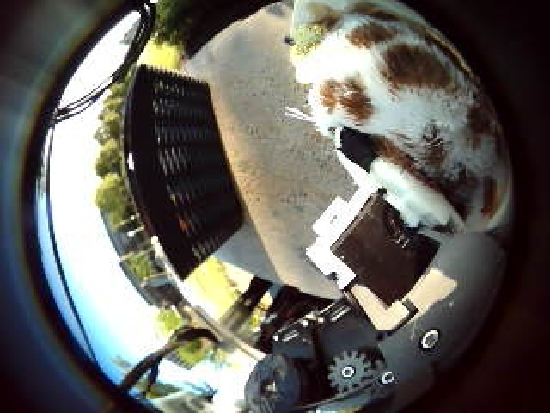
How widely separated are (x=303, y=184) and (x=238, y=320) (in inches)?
15.88

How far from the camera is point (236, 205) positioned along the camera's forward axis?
0.733ft

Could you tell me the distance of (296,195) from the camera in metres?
0.172

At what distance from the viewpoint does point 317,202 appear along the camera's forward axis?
161mm

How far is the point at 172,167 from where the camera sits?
13.0 centimetres

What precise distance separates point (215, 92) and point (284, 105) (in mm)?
144

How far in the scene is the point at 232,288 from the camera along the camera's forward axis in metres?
1.987

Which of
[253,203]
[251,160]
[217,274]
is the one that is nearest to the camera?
[251,160]

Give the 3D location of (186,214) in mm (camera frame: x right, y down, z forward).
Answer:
(-108, 13, 142)

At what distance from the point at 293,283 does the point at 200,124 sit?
349mm

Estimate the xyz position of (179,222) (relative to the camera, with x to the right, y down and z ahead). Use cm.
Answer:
(-11.1, 2.3, 13.3)

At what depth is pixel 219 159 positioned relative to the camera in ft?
0.649

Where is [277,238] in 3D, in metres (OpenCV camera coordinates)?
(0.006, 0.060, 0.222)

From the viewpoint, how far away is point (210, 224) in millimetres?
173

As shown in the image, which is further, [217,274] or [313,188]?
[217,274]

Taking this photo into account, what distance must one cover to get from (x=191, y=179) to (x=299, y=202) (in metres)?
0.147

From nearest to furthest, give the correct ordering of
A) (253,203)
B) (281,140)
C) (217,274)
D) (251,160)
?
(281,140)
(251,160)
(253,203)
(217,274)

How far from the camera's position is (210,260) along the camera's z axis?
6.289 ft

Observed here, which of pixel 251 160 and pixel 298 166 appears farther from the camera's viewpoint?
pixel 251 160

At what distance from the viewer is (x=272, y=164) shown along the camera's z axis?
17.2cm

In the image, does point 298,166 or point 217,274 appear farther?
point 217,274

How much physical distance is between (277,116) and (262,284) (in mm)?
469

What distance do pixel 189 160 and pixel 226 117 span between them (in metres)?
0.093
